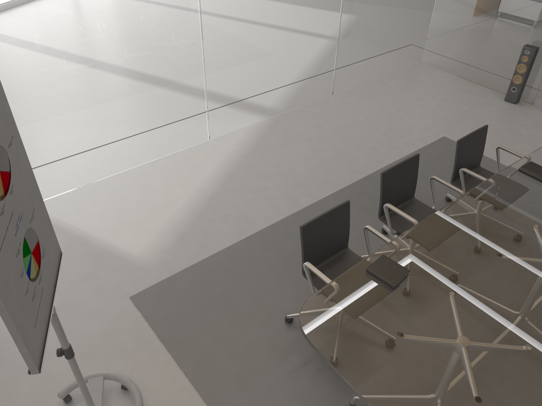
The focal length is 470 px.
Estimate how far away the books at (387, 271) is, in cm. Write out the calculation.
Edges: (371, 263), (402, 283)
Actual size ~ 20.2 cm
Apparent size = sqrt((402 - 371)**2 + (283 - 263)**2) = 37 px
Distance = focal length * actual size / apparent size = 470 * 20.2 / 37 = 256.6 cm
